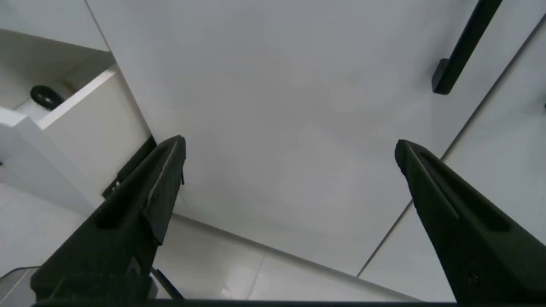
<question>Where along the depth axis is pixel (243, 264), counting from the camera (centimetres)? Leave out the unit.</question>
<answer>67.2</answer>
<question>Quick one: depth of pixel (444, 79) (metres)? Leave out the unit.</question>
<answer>0.201</answer>
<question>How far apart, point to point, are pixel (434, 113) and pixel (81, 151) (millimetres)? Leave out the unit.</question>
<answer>420</answer>
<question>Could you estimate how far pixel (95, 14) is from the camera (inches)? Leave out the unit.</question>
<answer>11.8</answer>
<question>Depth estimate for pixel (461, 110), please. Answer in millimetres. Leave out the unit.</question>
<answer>241</answer>
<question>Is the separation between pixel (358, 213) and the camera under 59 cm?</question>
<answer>Yes</answer>
